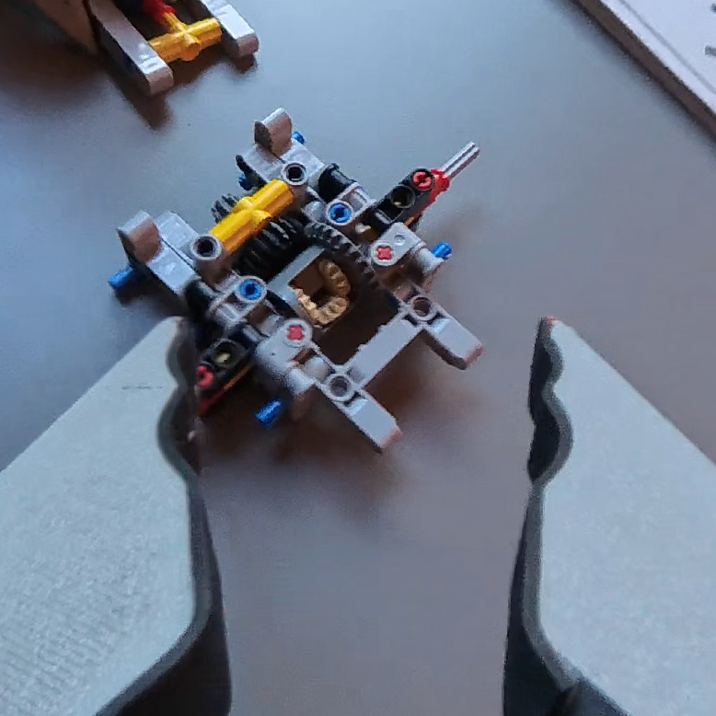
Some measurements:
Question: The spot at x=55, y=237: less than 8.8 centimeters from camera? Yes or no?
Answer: No

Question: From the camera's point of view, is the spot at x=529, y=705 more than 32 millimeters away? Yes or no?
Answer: Yes

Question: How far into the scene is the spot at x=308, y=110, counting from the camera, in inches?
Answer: 9.4 inches

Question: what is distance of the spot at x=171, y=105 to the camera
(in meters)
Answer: 0.230 meters

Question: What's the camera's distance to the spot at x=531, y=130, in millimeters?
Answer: 252 millimeters

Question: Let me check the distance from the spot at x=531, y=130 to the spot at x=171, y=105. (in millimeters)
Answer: 117 millimeters

